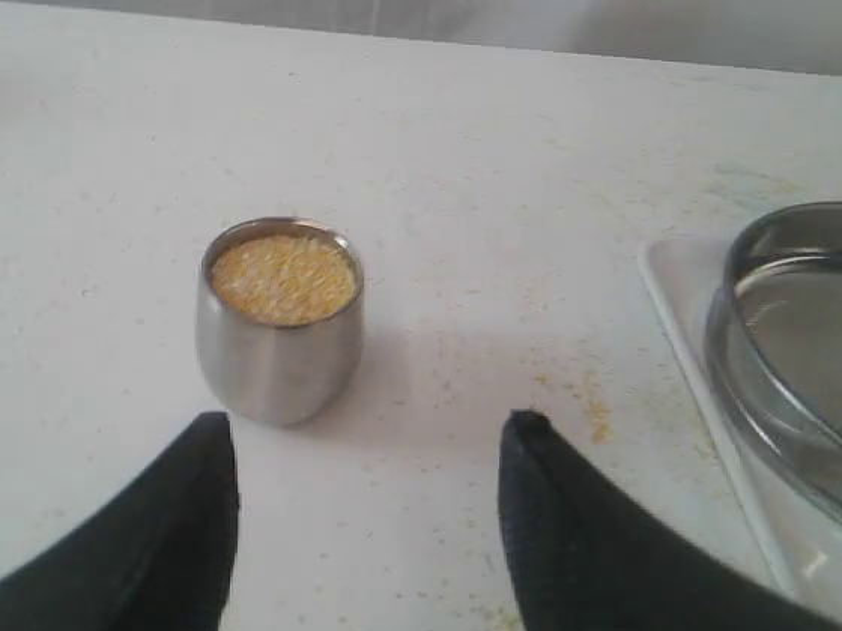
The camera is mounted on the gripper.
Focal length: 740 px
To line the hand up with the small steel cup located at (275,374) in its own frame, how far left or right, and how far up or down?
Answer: 3.4 centimeters to the left, 7.0 centimeters down
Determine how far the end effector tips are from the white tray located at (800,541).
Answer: 29.4 centimeters
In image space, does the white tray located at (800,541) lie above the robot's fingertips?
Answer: no
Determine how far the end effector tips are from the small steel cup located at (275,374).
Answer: 17.6 centimeters
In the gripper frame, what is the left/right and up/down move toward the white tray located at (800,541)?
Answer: 19.1 centimeters to the right, 15.4 centimeters down
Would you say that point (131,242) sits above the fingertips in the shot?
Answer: yes
